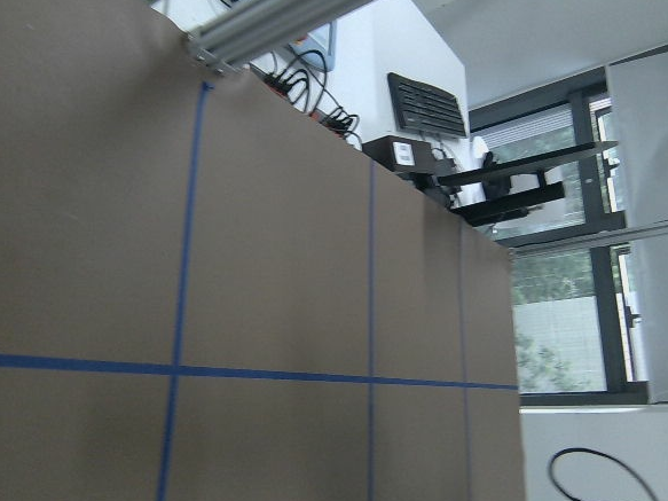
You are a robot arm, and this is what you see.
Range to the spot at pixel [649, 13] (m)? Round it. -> 2.45 meters
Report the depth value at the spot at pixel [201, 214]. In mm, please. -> 621 millimeters
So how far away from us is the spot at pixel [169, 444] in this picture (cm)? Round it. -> 54 centimeters
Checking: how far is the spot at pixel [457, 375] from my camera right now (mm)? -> 1151 millimeters
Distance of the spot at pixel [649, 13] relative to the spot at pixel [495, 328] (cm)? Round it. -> 199 centimeters
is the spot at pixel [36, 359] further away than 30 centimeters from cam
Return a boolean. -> True
